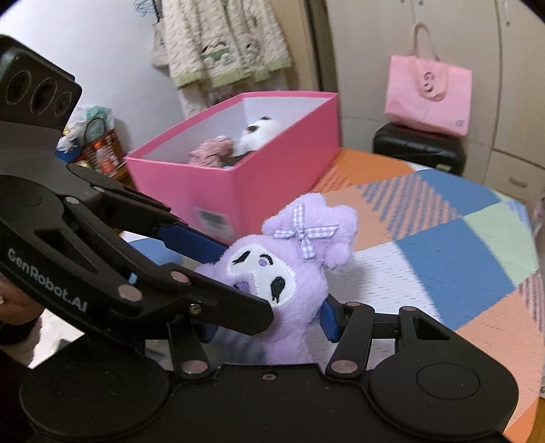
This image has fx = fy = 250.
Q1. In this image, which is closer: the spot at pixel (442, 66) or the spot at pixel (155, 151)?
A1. Checking the spot at pixel (442, 66) against the spot at pixel (155, 151), the one with less depth is the spot at pixel (155, 151).

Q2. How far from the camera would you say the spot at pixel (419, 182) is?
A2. Relative to the camera, the spot at pixel (419, 182) sits at a depth of 33.0 cm.

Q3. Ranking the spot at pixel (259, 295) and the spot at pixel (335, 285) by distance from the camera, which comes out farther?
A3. Comparing the spot at pixel (335, 285) and the spot at pixel (259, 295), the more distant object is the spot at pixel (335, 285).

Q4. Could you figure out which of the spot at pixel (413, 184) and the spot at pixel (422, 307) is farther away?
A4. Comparing the spot at pixel (422, 307) and the spot at pixel (413, 184), the more distant object is the spot at pixel (413, 184).

